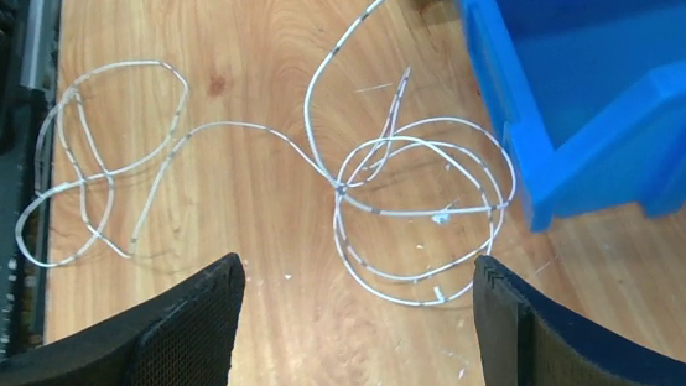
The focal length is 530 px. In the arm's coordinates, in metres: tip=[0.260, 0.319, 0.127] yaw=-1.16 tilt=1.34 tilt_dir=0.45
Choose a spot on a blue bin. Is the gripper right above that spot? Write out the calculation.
Blue bin: pixel (679, 78)
Where the gripper would land: (405, 352)
Gap right in the image: about 0.097 m
Gap up in the image: about 0.056 m
Image right, in the arm's axes = (cos(yaw), sin(yaw)) = (cos(-1.16), sin(-1.16)) = (0.399, -0.917)
Image up, in the arm's axes = (-sin(yaw), cos(yaw)) = (0.917, 0.399)
Move = gap right * image right + gap up * image up = 0.097 * (0.399, -0.917) + 0.056 * (0.917, 0.399) = (0.090, -0.067) m
New position = tip + move = (0.260, 0.319) + (0.090, -0.067) = (0.350, 0.252) m
Distance to move = sqrt(0.090^2 + (-0.067)^2) = 0.112 m
Lined up (within 0.02 m)? 0.112 >= 0.02, so no
